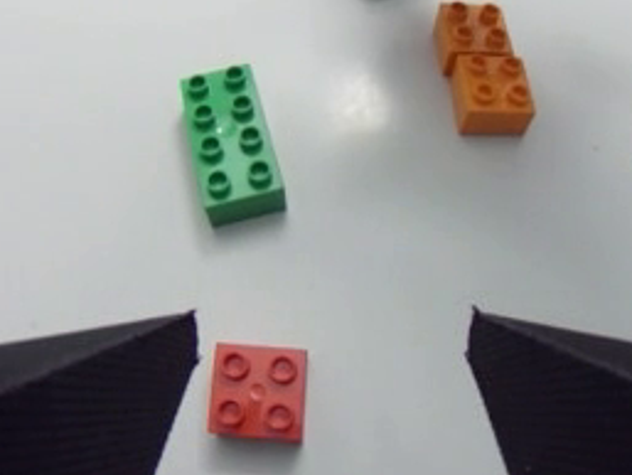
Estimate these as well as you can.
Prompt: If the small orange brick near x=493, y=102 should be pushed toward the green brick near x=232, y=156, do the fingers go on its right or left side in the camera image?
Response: right

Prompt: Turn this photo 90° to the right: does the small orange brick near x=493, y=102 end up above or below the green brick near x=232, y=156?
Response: below

